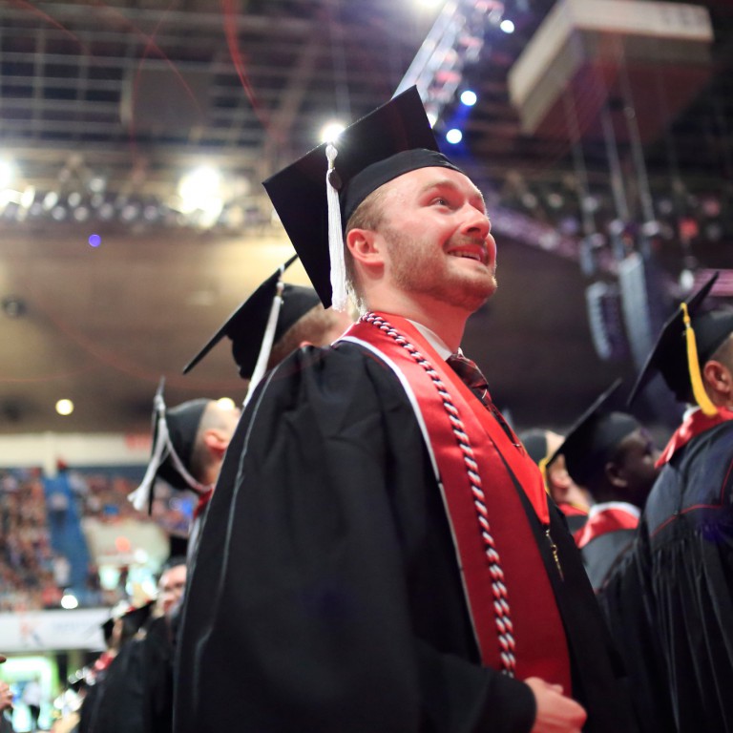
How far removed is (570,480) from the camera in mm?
3754

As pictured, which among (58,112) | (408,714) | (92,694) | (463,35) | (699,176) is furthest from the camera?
(699,176)

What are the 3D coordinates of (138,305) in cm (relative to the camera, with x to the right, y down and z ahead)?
(-278, -74, 1135)

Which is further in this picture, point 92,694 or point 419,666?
point 92,694

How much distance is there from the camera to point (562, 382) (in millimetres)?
13898

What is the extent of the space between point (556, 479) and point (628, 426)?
58 cm

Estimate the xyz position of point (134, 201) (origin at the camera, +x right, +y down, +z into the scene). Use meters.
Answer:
(-2.44, -1.73, 9.75)

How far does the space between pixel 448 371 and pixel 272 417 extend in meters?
0.34

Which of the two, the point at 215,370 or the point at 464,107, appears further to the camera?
the point at 215,370

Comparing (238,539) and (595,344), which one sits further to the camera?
(595,344)

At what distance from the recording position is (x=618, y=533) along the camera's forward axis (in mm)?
3051

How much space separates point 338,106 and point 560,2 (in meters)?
2.94

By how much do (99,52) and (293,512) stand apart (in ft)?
26.2

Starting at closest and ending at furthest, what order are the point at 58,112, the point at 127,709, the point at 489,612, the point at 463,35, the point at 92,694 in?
the point at 489,612, the point at 127,709, the point at 92,694, the point at 463,35, the point at 58,112

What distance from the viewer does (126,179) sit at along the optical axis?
10062 millimetres

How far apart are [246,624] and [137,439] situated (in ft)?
44.5

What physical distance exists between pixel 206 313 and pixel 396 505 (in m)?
10.6

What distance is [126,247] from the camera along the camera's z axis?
34.3 feet

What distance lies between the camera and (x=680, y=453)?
2.40 meters

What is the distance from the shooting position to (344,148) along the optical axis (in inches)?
72.2

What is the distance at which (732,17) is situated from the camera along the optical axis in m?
8.22

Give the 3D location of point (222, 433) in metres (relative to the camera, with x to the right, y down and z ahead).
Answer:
(-0.48, 0.23, 3.12)

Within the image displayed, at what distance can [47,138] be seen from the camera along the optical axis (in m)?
9.63
